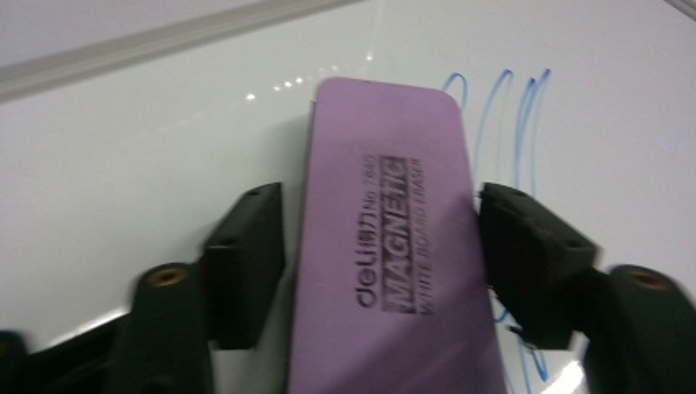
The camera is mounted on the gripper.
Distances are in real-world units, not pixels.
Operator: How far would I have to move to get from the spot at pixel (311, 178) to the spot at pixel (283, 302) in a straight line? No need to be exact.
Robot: 4 cm
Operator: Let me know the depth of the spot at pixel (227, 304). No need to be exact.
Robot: 7 cm
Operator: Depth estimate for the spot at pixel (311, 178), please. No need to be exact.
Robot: 9 cm
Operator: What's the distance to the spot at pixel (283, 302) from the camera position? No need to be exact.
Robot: 10 cm
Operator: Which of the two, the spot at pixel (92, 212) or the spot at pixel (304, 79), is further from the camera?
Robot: The spot at pixel (304, 79)
